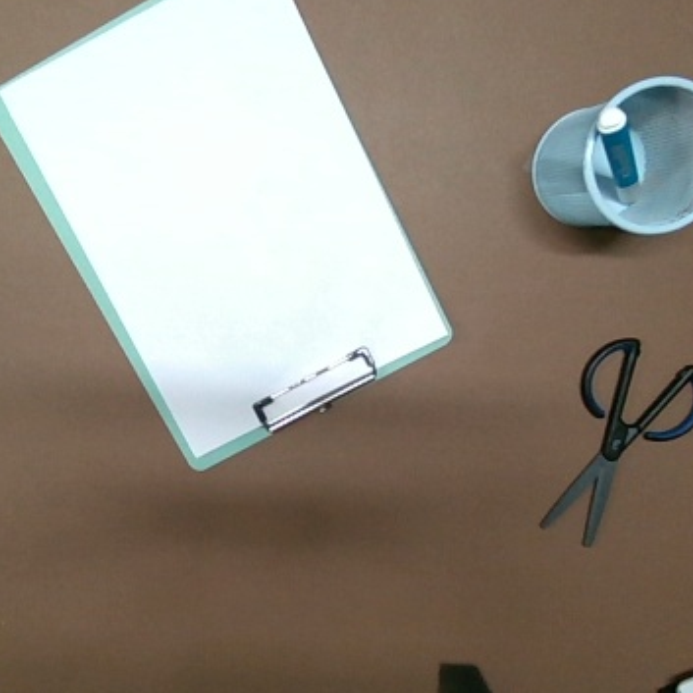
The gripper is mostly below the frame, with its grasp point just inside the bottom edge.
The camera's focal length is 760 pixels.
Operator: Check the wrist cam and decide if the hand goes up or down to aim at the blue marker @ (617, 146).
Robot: Up
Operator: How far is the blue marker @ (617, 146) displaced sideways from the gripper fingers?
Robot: 0.221 meters to the right
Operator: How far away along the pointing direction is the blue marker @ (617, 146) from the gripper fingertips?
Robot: Approximately 0.310 meters
